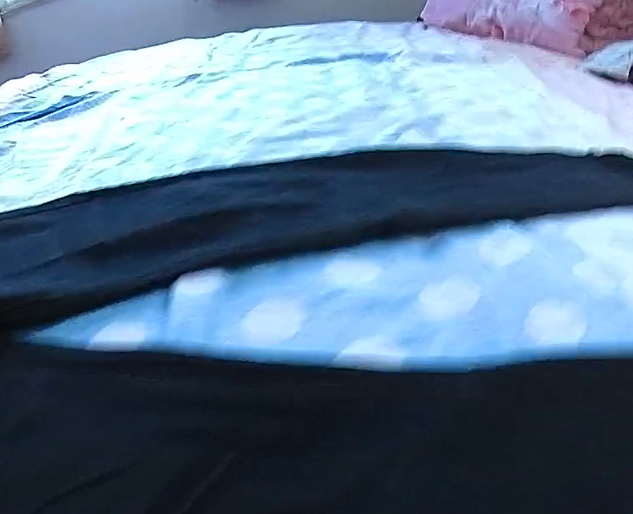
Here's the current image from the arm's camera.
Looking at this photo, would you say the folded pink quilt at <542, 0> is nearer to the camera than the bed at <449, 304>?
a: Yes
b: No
b
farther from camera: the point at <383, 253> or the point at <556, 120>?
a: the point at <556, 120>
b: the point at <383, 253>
a
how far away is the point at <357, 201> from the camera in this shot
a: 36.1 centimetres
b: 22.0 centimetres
a
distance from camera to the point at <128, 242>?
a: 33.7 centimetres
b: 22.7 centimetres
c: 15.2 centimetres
a
